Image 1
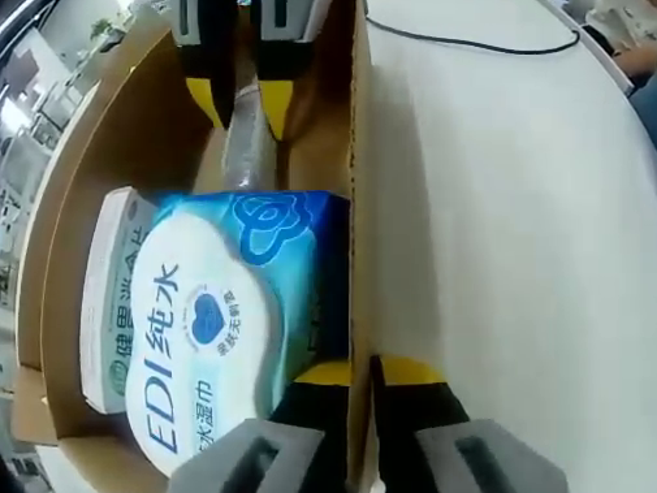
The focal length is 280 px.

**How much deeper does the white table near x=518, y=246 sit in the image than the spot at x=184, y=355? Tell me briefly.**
The white table near x=518, y=246 is 39mm farther back.

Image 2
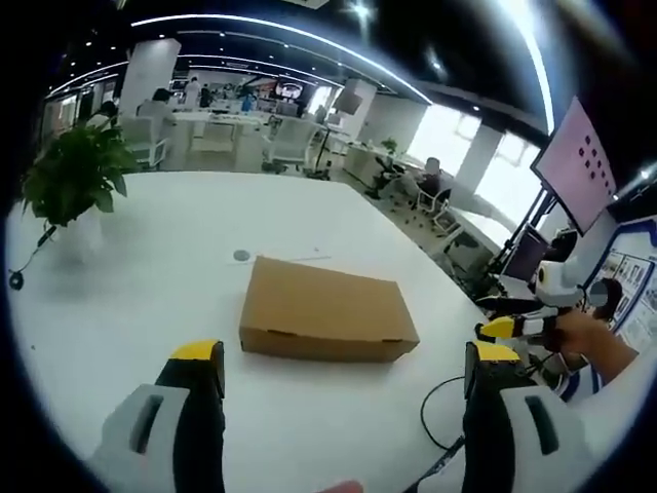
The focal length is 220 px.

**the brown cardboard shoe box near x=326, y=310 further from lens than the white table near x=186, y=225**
nope

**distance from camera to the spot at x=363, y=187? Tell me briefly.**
It's 4235mm away.

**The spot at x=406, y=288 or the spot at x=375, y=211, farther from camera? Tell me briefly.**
I think the spot at x=375, y=211.

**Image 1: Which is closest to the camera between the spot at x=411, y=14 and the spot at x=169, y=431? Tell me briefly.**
The spot at x=169, y=431 is closest.

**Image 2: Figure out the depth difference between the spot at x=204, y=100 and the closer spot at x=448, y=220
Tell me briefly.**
1015mm more distance.

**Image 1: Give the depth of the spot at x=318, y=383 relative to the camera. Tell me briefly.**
It's about 82mm away.

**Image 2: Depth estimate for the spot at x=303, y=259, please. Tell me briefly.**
The depth is 565mm.

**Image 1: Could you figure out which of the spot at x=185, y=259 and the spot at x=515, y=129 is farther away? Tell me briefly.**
Probably the spot at x=515, y=129.

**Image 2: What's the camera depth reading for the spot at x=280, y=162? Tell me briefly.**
Close to 2305mm.

